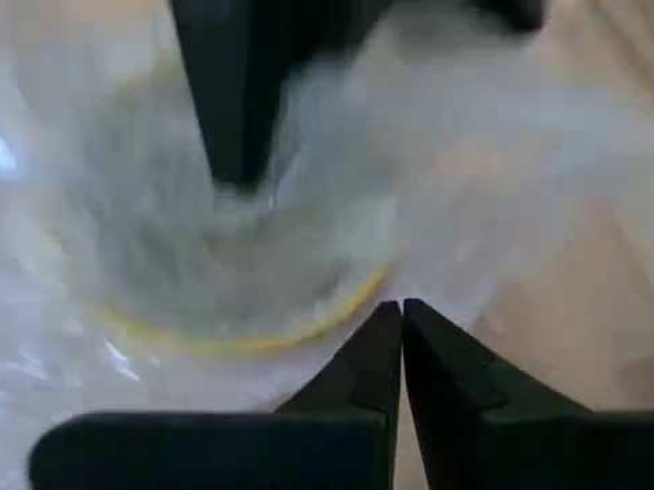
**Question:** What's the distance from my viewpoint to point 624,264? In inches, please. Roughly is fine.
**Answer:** Around 10 inches.

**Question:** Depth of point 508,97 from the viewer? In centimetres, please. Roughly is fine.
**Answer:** Approximately 31 centimetres.

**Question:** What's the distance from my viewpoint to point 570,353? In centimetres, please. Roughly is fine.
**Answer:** 22 centimetres or so.

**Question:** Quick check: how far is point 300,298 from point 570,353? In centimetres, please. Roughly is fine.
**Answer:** About 14 centimetres.

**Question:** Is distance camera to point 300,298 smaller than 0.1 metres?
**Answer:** Nope

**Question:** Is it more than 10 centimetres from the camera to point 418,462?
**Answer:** Yep

